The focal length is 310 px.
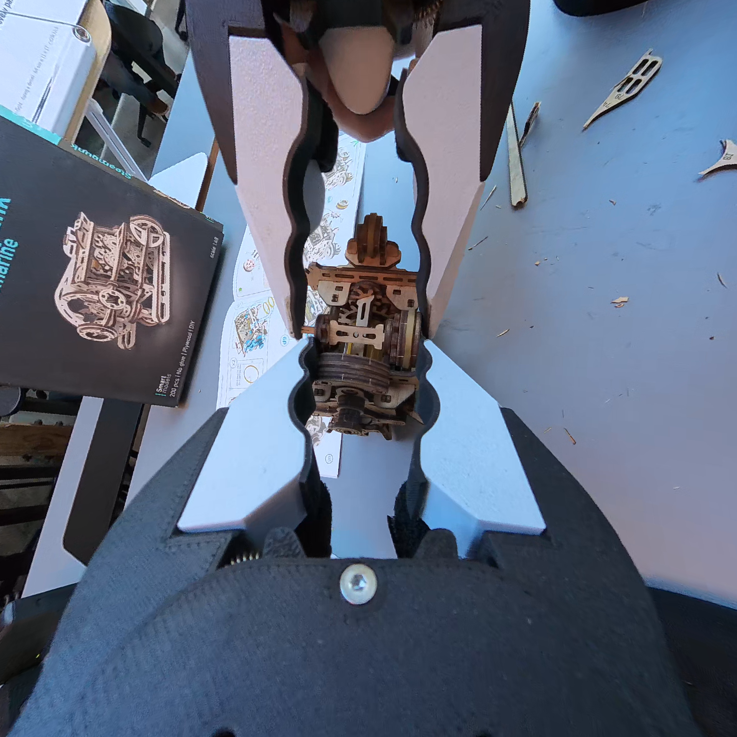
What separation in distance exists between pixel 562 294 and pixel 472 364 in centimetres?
6.1

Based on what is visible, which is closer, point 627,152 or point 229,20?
point 229,20

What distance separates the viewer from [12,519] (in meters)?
1.33

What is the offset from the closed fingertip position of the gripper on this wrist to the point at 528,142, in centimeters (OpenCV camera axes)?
(10.5, -13.3, 5.0)

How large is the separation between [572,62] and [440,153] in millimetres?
191

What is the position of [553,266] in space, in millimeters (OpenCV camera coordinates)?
(106, -58, 178)

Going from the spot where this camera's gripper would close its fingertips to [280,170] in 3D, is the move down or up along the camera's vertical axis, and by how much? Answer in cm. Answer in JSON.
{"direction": "up", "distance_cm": 5.6}

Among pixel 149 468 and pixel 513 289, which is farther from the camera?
pixel 149 468

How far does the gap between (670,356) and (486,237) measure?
0.12 m

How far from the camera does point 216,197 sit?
38.0cm

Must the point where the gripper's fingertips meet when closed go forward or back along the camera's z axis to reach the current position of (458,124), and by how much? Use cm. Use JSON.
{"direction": "back", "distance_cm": 5.3}

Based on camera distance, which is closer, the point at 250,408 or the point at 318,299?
the point at 250,408

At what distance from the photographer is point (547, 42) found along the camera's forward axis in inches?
8.34

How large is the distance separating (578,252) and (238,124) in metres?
0.18

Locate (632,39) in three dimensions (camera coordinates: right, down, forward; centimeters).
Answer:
(15.8, -19.7, 18.5)

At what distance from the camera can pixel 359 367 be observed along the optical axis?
0.13 m

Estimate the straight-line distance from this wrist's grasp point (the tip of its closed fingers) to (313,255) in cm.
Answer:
15.0

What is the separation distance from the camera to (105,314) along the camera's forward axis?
0.865 ft

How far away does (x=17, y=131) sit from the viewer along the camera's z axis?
22.7cm

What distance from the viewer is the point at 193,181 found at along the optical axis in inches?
16.13

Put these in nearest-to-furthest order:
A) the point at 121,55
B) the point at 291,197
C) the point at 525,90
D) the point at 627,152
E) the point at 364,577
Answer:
the point at 364,577 < the point at 291,197 < the point at 627,152 < the point at 525,90 < the point at 121,55

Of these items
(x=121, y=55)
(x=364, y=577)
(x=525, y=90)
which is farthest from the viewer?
(x=121, y=55)

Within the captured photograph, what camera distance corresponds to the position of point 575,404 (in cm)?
15.8

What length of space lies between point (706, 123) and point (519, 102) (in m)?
0.10

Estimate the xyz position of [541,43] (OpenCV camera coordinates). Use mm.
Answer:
(119, -225, 214)

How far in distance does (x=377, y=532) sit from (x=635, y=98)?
0.970 ft

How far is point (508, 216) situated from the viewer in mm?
197
